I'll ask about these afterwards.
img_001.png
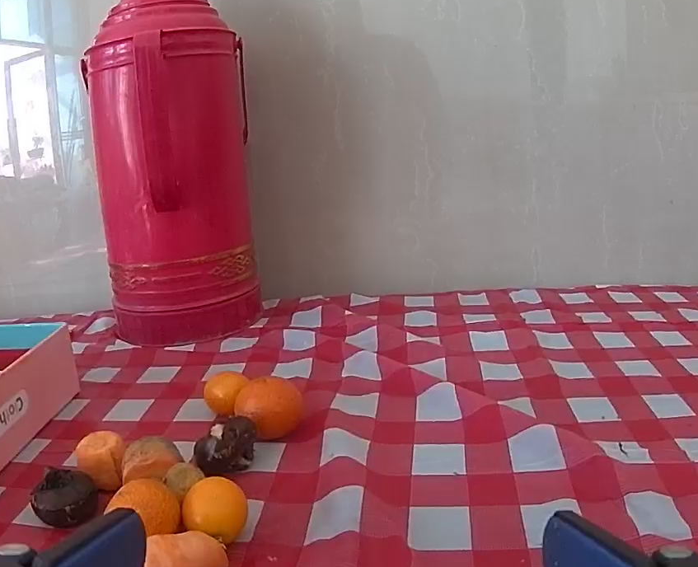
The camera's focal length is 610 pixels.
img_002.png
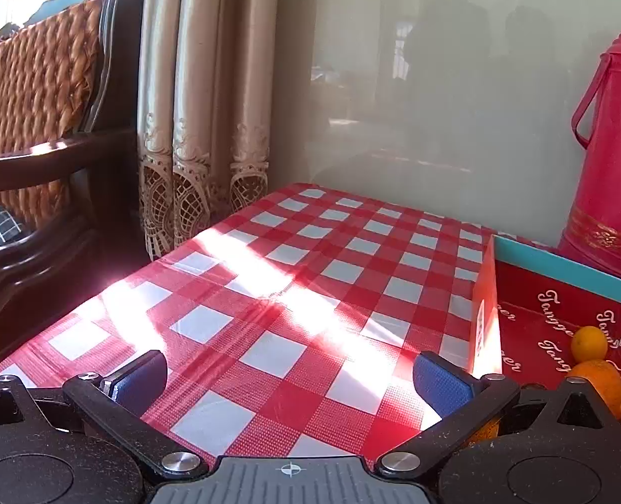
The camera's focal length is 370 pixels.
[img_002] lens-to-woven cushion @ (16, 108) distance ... 60.6 cm
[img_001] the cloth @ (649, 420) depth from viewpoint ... 35.8 cm
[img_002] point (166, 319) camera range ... 23.9 cm
